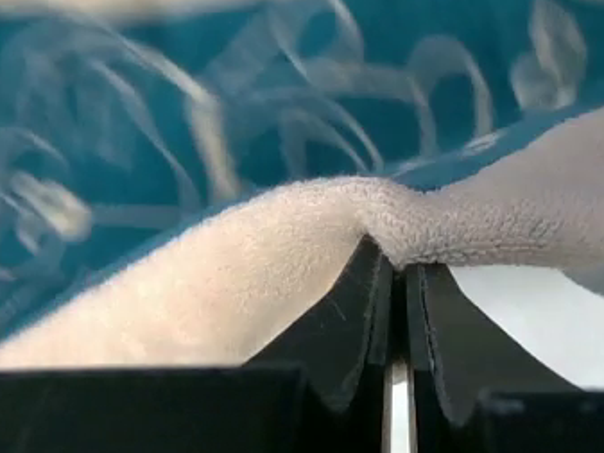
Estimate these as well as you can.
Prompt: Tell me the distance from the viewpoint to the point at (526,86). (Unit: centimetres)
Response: ~29.9 centimetres

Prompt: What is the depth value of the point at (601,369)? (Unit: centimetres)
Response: ~31.1 centimetres

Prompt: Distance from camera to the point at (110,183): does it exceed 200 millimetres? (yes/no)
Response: yes

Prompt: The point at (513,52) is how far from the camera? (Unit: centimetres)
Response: ~29.9 centimetres

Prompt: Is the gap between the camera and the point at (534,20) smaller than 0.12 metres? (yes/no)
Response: no

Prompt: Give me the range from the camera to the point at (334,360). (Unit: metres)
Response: ~0.083 metres

